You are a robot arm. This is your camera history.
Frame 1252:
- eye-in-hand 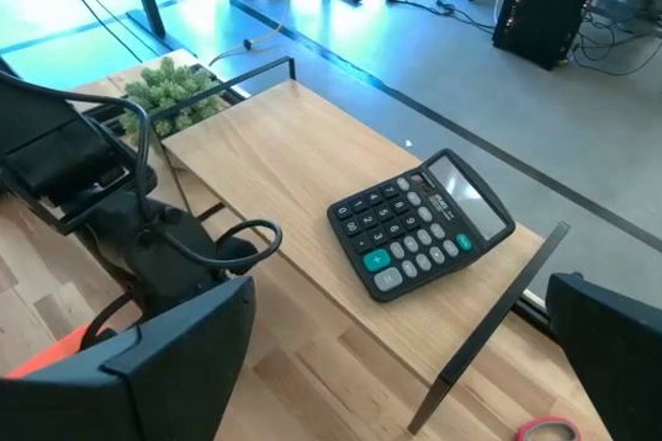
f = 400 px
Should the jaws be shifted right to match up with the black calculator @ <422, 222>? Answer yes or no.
Yes
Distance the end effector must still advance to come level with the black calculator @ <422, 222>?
266 mm
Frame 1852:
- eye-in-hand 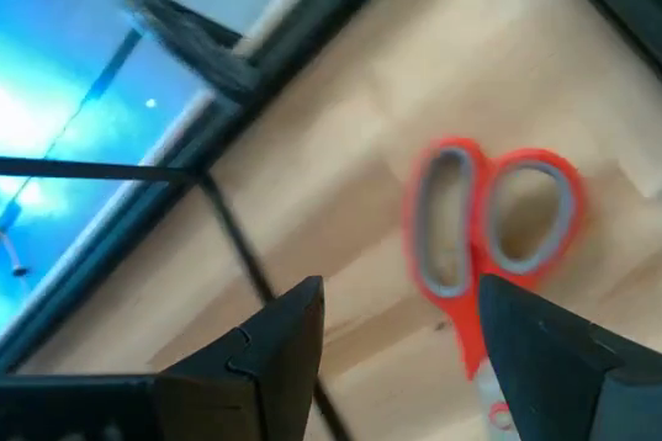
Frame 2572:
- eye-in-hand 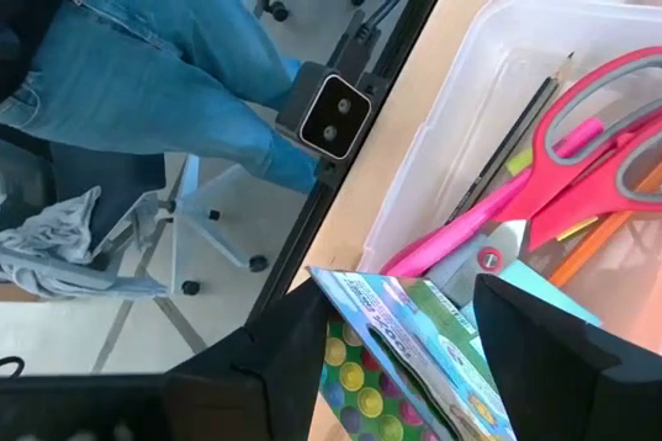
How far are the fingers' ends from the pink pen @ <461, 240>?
93 mm
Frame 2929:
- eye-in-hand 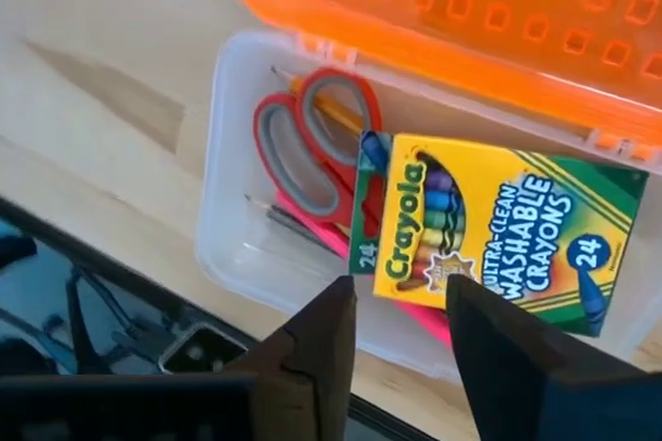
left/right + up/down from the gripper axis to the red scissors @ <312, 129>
Left by 40 mm / up by 28 mm
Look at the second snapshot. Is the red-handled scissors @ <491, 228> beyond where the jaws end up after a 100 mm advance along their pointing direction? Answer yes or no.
No
